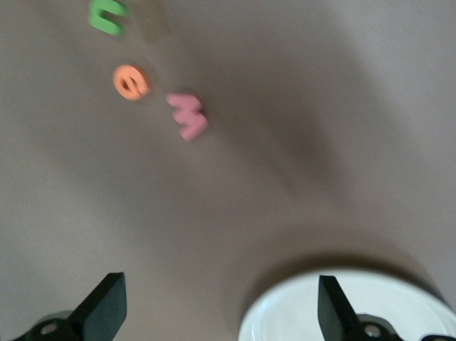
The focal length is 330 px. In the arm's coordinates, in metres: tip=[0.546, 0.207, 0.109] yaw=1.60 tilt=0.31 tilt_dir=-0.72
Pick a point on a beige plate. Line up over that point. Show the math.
Beige plate: at (291, 324)
Going straight down, the gripper lands at: (261, 191)
Gap right in the picture ≈ 0.030 m
Gap up in the picture ≈ -0.126 m
Picture right, in the arm's axes = (cos(yaw), sin(yaw)) = (cos(1.60), sin(1.60)) = (-0.029, 1.000)
Picture up, in the arm's axes = (-sin(yaw), cos(yaw)) = (-1.000, -0.029)
Move = gap right × picture right + gap up × picture up = 0.030 × (-0.029, 1.000) + (-0.126) × (-1.000, -0.029) = (0.125, 0.034) m
Target = tip + move = (0.546, 0.207) + (0.125, 0.034) = (0.671, 0.241) m
Distance to move = √(0.125² + 0.034²) = 0.130 m
Lined up before moving (within 0.02 m)? 0.130 ≥ 0.02, so no
